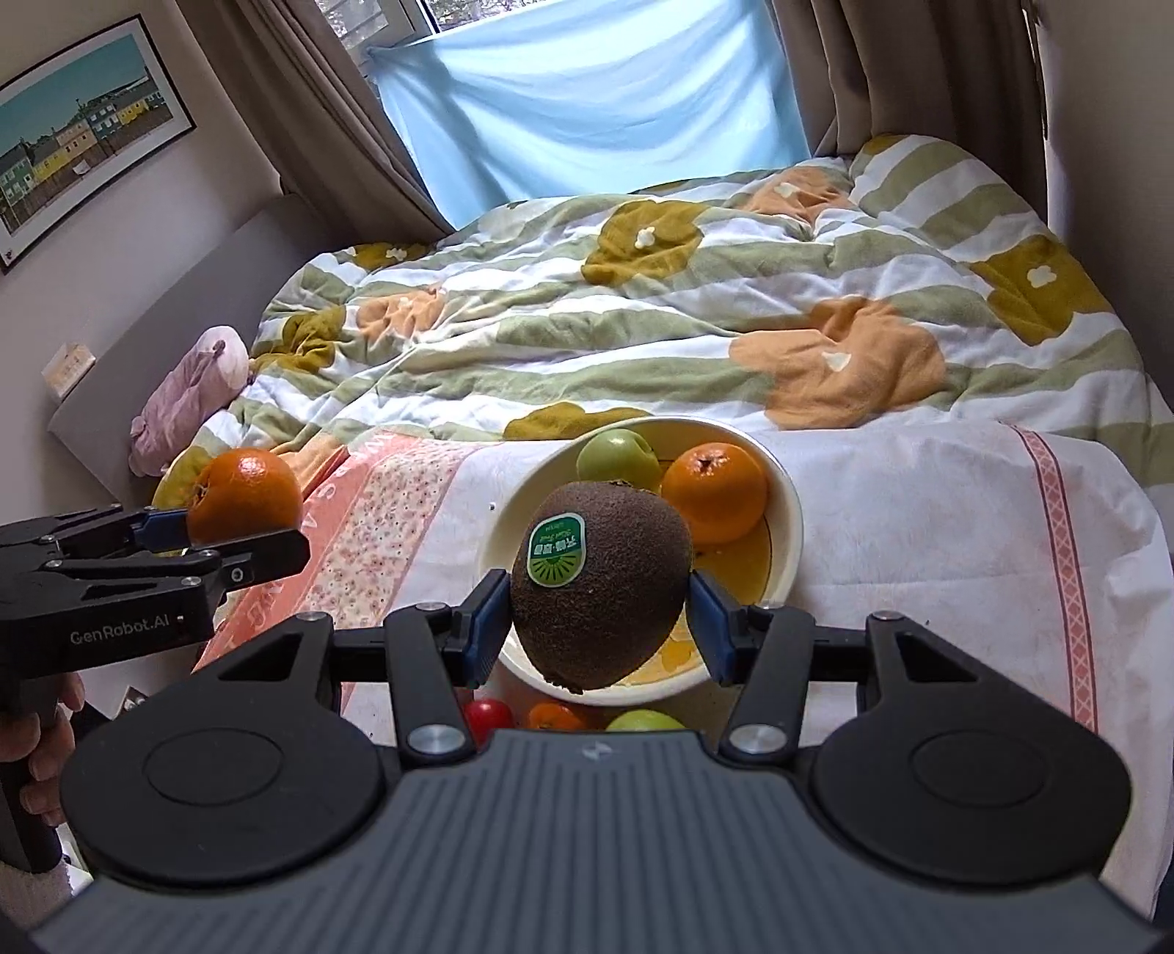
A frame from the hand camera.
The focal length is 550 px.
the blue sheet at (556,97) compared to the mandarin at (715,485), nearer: the mandarin
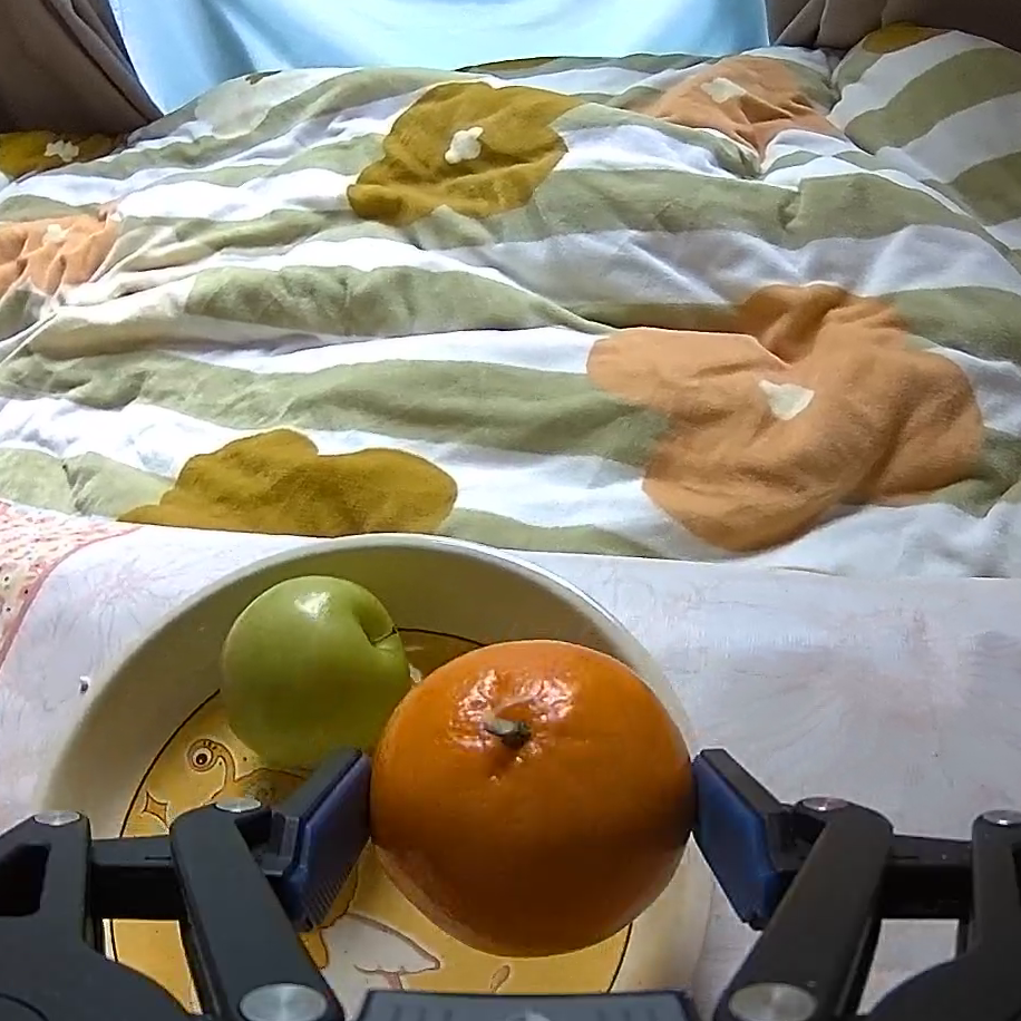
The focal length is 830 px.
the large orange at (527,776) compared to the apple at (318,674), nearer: the large orange
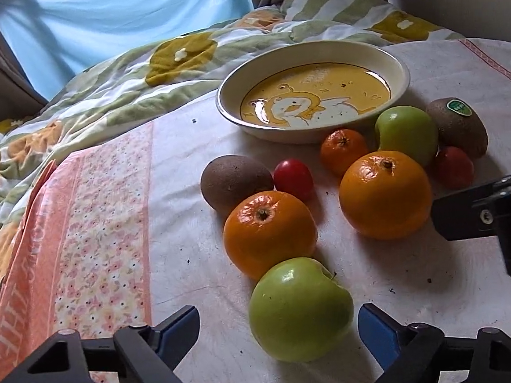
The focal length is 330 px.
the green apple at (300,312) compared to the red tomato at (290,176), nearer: the green apple
